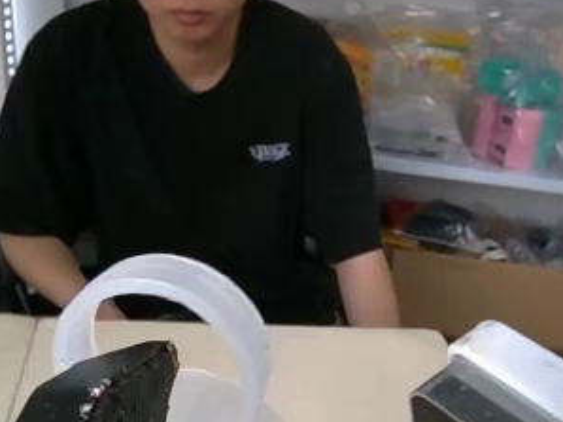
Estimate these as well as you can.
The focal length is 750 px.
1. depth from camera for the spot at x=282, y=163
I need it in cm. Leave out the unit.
100.9
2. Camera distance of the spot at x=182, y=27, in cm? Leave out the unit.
85.6
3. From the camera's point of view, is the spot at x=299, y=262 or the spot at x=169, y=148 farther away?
spot at x=299, y=262
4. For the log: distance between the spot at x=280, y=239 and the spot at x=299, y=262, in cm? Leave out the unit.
7.6
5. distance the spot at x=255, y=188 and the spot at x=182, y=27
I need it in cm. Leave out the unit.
24.2
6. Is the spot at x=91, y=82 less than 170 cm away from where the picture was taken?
Yes.
